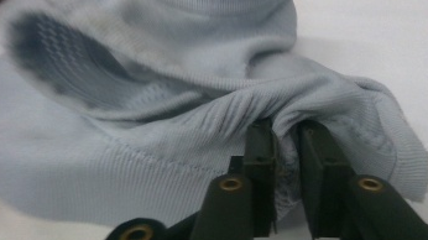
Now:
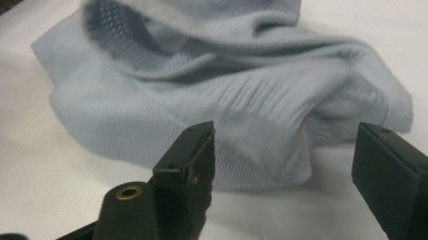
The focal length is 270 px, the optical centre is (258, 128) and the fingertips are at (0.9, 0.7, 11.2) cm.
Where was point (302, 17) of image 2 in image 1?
[299, 36]
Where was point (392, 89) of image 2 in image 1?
[406, 141]
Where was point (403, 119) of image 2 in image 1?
[416, 181]
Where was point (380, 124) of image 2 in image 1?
[384, 180]
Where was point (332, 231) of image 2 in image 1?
out of view
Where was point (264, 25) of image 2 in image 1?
[258, 54]
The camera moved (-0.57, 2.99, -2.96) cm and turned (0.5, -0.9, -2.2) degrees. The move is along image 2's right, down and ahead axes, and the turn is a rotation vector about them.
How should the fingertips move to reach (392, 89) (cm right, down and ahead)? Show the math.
Same point in image 1: (406, 141)
Lens distortion: small
Without the rotation = (406, 141) rotated by (-0.5, 0.9, 2.2) degrees = (411, 149)
Shift in y = 149 - 89 = 60 px
Pixels from centre = 149 - 128 = 21 px
Depth = (focal length * move down - pixels from centre * move ahead) / shift = (270 * 2.99 - 21 * (-2.96)) / 60 = (807.3 - (-62.16)) / 60 = 869.46 / 60 = 14.5 cm
Right of the camera = (x - centre x) * depth / focal length = (392 - 258) * 14.5 / 270 = 7.2 cm
Down from the camera = (y - centre y) * depth / focal length = (89 - 128) * 14.5 / 270 = -2.1 cm
Offset = (right, down, depth) - fingertips = (7.2, -2.1, 14.5) - (0.9, 0.7, 11.2) = (6.3, -2.8, 3.3) cm
Between the fingers? no
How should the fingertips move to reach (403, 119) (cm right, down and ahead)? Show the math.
Same point in image 1: (416, 181)
Lens distortion: small
Without the rotation = (416, 181) rotated by (-0.5, 0.9, 2.2) degrees = (420, 190)
Shift in y = 190 - 119 = 71 px
Pixels from centre = 190 - 128 = 62 px
Depth = (focal length * move down - pixels from centre * move ahead) / shift = (270 * 2.99 - 62 * (-2.96)) / 71 = (807.3 - (-183.52)) / 71 = 990.82 / 71 = 14.0 cm
Right of the camera = (x - centre x) * depth / focal length = (403 - 258) * 14.0 / 270 = 7.5 cm
Down from the camera = (y - centre y) * depth / focal length = (119 - 128) * 14.0 / 270 = -0.5 cm
Offset = (right, down, depth) - fingertips = (7.5, -0.5, 14.0) - (0.9, 0.7, 11.2) = (6.6, -1.2, 2.8) cm
Between the fingers? no
